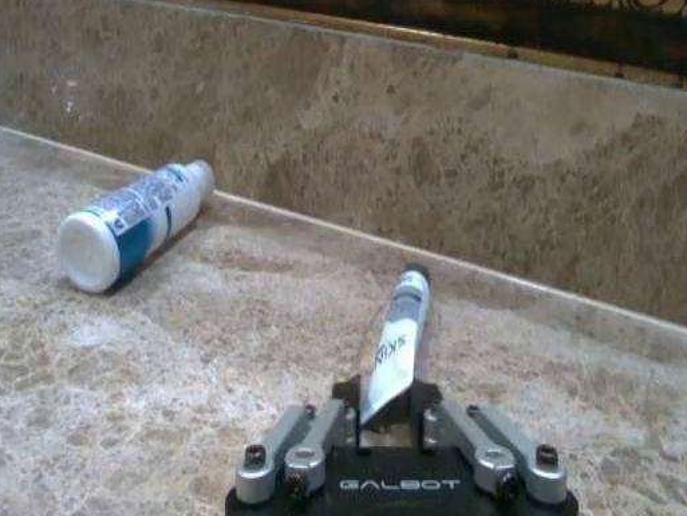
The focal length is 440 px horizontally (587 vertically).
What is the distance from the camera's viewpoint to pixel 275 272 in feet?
1.02

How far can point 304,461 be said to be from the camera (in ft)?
0.42

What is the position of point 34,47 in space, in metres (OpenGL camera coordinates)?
(-0.318, 0.162, -0.456)

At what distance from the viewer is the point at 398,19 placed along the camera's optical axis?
1.060 feet

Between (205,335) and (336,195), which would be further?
(336,195)

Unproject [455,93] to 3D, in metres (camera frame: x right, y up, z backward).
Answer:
(0.083, 0.092, -0.318)

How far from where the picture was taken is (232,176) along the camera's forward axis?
0.40 meters

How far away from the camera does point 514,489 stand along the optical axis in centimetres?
12.1

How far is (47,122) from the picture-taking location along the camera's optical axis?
1.549 ft

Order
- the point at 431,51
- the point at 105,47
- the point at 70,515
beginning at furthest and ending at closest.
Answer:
the point at 105,47
the point at 431,51
the point at 70,515

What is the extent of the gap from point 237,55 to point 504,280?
262 mm

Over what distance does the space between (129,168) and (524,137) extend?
0.37 meters

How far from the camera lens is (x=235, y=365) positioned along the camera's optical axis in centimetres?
23.4

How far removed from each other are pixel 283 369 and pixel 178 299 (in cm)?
8.6

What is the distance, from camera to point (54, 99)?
462 millimetres

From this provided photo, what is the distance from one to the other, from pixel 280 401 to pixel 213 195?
23.4 centimetres

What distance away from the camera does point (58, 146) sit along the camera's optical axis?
471 mm

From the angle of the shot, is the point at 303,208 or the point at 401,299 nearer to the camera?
the point at 401,299

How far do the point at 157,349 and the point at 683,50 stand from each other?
343 mm

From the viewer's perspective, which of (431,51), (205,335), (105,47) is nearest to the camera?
(205,335)

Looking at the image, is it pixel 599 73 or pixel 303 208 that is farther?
pixel 303 208

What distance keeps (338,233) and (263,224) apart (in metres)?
0.06

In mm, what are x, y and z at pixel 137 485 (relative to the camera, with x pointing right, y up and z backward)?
(-81, -67, -173)
